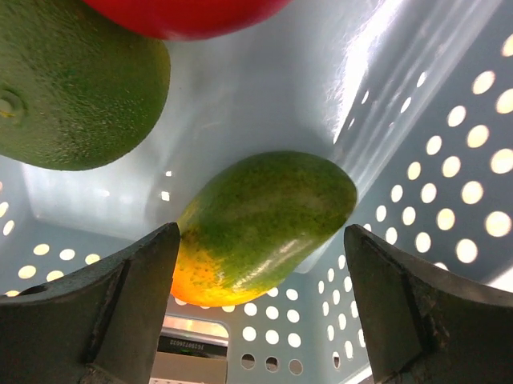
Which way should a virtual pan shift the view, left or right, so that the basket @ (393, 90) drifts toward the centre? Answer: Right.
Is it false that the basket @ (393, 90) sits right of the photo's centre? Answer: No.
